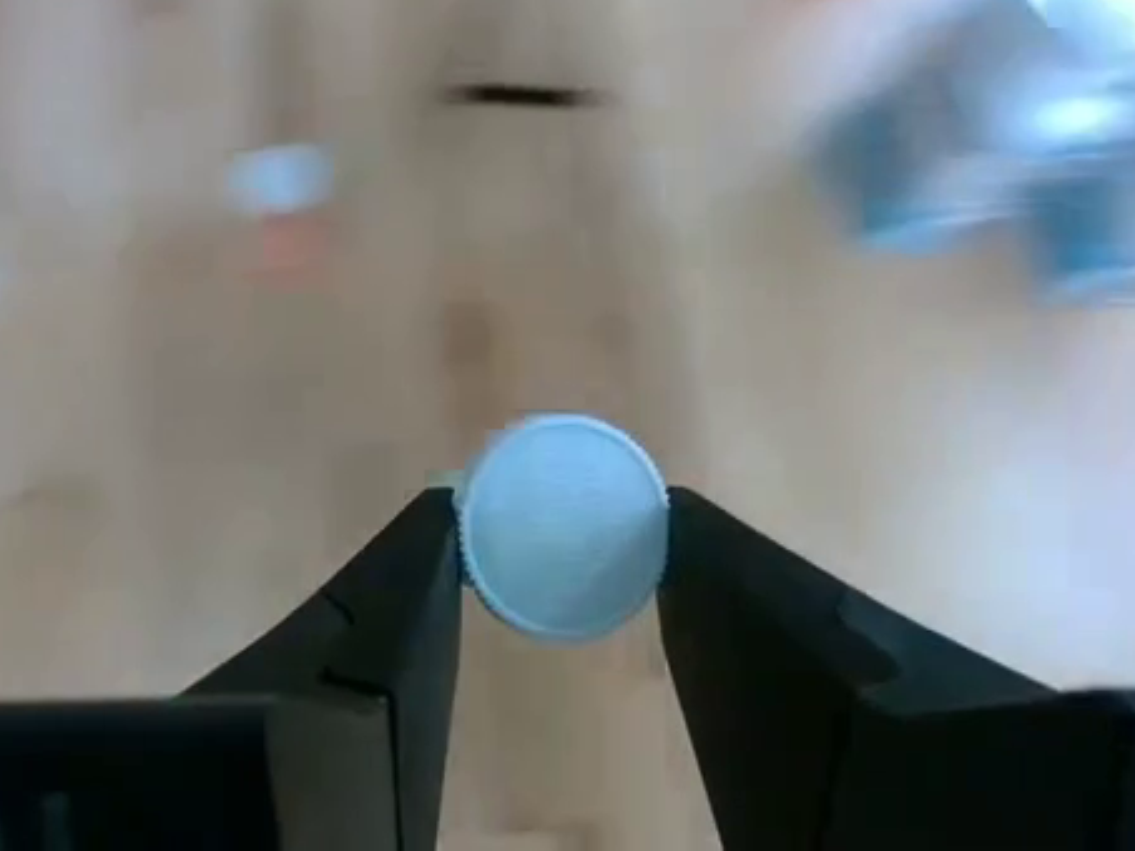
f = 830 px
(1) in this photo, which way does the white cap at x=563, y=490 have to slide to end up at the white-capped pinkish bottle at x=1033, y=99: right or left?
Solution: right
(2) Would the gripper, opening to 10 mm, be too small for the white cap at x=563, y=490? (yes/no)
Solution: yes
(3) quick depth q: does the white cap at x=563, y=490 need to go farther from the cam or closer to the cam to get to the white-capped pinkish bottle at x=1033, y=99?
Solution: farther
